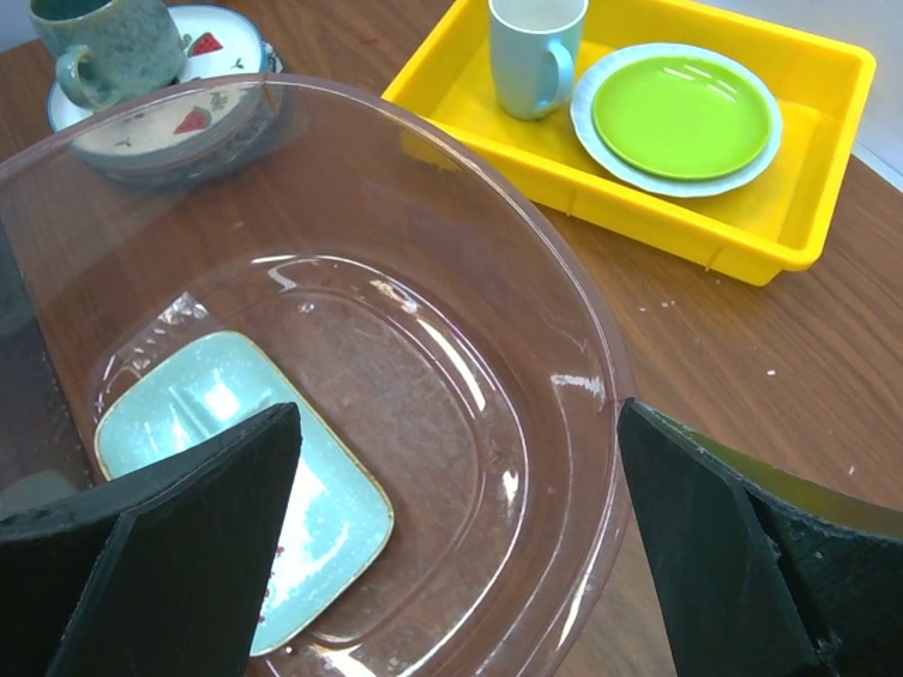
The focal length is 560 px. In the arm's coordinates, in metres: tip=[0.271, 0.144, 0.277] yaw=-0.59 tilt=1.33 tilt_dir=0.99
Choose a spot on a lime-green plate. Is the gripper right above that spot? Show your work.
Lime-green plate: pixel (679, 116)
Going straight down, the gripper lands at: (473, 538)
Gap right in the picture ≈ 0.187 m
Gap up in the picture ≈ 0.349 m
Picture right, in the arm's axes = (cos(yaw), sin(yaw)) = (cos(-0.59), sin(-0.59)) = (0.831, -0.556)
Picture up, in the arm's axes = (-sin(yaw), cos(yaw)) = (0.556, 0.831)
Move = gap right * picture right + gap up * picture up = 0.187 * (0.831, -0.556) + 0.349 * (0.556, 0.831) = (0.349, 0.186) m
New position = tip + move = (0.271, 0.144) + (0.349, 0.186) = (0.620, 0.330) m
Distance to move = sqrt(0.349^2 + 0.186^2) = 0.395 m
Lined up (within 0.02 m)? 0.395 >= 0.02, so no
